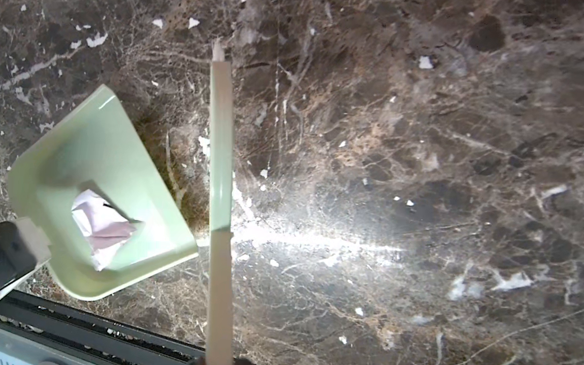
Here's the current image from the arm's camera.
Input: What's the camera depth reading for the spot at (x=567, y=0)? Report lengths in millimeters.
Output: about 204 mm
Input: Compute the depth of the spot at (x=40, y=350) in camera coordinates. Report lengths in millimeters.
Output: about 339 mm
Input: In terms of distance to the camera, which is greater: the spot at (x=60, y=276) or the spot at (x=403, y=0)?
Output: the spot at (x=60, y=276)
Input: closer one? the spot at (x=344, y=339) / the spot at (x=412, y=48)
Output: the spot at (x=412, y=48)
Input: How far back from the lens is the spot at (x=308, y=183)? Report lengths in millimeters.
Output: about 247 mm
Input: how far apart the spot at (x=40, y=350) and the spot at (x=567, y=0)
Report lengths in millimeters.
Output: about 514 mm
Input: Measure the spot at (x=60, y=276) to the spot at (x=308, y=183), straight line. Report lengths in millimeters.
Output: about 211 mm
